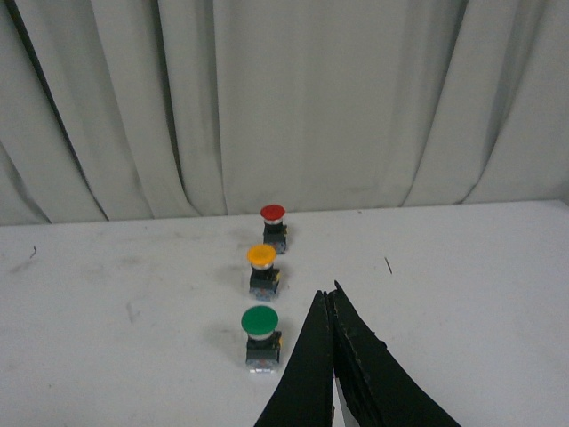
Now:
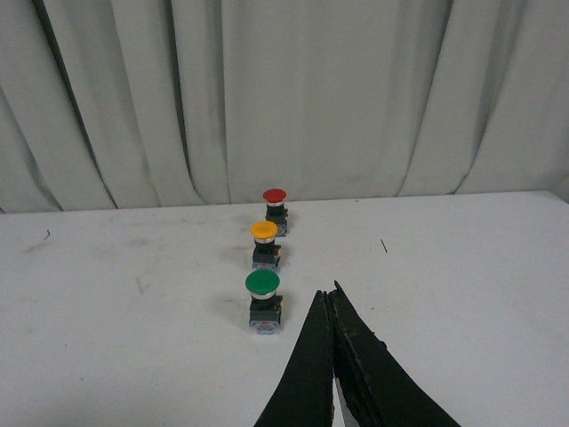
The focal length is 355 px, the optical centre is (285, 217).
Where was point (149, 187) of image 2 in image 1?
[141, 199]
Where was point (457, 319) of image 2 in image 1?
[468, 353]
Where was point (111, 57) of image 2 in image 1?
[94, 64]
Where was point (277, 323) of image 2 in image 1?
[276, 361]
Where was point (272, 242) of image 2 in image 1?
[270, 267]
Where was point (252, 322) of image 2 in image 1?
[248, 361]
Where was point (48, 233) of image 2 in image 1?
[35, 250]
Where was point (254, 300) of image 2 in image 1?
[251, 340]
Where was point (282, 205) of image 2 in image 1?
[281, 222]
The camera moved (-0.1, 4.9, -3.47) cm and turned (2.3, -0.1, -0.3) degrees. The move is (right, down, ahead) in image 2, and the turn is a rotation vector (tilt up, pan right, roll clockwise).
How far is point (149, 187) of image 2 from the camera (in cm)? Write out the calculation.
Match in image 1: (141, 199)
Lens distortion: small
With the camera's turn undone = (141, 199) rotated by (-2.3, 0.1, 0.3) degrees = (142, 213)
Shift in y = 213 − 187 = 26 px
Pixels from centre = 213 − 217 = -4 px
Depth = (focal length × move down − pixels from centre × move ahead) ÷ shift = (355 × 4.9 − (-4) × (-3.47)) ÷ 26 = (1739.5 − 13.88) ÷ 26 = 1725.62 ÷ 26 = 66.4 cm
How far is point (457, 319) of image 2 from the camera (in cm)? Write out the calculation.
Match in image 1: (468, 353)
Lens distortion: small
With the camera's turn undone = (468, 353) rotated by (-2.3, 0.1, 0.3) degrees = (471, 371)
Shift in y = 371 − 319 = 52 px
Pixels from centre = 371 − 217 = 154 px
Depth = (focal length × move down − pixels from centre × move ahead) ÷ shift = (355 × 4.9 − 154 × (-3.47)) ÷ 52 = (1739.5 − (-534.38)) ÷ 52 = 2273.88 ÷ 52 = 43.7 cm
